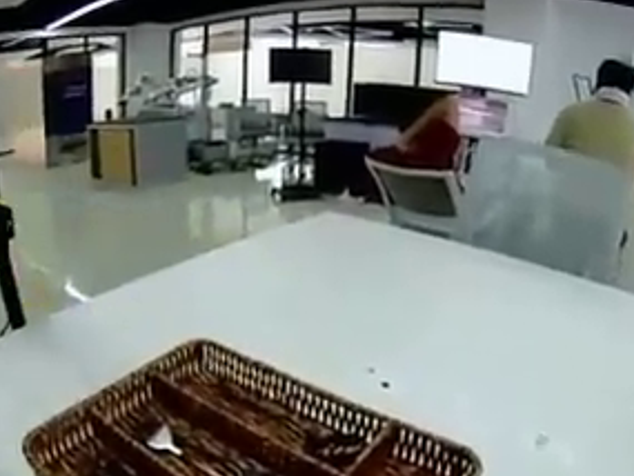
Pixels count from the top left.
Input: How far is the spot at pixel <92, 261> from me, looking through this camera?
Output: about 305.5 centimeters
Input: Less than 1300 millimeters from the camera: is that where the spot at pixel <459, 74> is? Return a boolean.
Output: false
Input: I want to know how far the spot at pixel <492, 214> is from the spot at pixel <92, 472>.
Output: about 106.8 centimeters
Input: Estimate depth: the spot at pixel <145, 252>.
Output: about 324.7 centimeters
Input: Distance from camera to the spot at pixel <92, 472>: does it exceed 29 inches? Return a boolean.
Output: false
